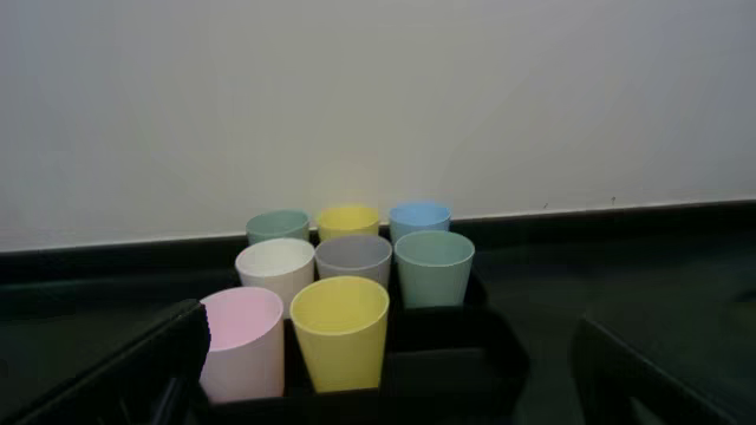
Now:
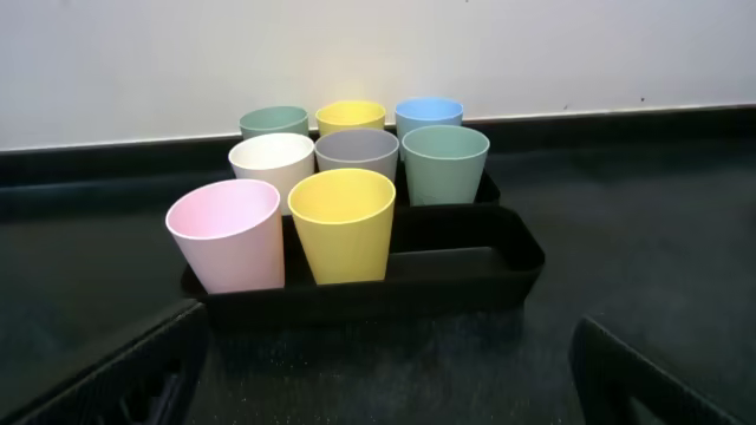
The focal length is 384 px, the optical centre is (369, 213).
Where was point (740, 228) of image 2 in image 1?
[716, 324]
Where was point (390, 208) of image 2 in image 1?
[384, 317]
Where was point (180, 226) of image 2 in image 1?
hidden
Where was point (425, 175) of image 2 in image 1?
[417, 279]
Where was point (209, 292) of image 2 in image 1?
[212, 402]
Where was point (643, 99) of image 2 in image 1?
[614, 198]
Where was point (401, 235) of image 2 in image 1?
[395, 337]
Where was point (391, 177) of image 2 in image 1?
[385, 284]
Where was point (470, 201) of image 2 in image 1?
[460, 303]
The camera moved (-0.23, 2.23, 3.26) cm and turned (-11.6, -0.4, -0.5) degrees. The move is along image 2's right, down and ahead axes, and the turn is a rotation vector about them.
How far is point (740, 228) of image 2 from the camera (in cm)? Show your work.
Match in image 1: (716, 324)
Lens distortion: small
With the camera's turn undone = (716, 324) rotated by (11.6, 0.4, 0.5) degrees = (707, 247)
Shift in x = 707 - 740 = -33 px
Pixels from centre = 707 - 369 = 338 px
Depth = (focal length · move right - pixels from centre · move ahead) / shift = (384 · (-0.23) - 338 · 3.26) / (-33) = (-88.32 - 1101.88) / (-33) = -1190.2 / (-33) = 36.1 cm
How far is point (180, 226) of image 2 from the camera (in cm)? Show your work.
Match in image 1: hidden, so can't triangulate
Estimated depth ≈ 25.1 cm
